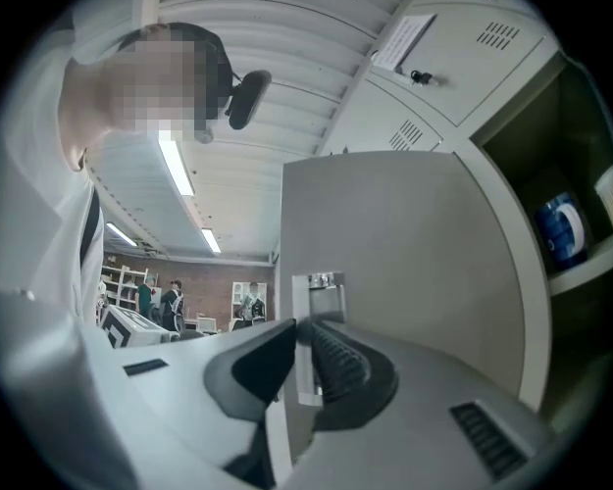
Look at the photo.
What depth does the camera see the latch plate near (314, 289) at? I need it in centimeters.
About 11.7 cm.

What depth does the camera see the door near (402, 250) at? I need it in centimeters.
About 11.2 cm.

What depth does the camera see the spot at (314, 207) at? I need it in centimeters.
About 13.6 cm.

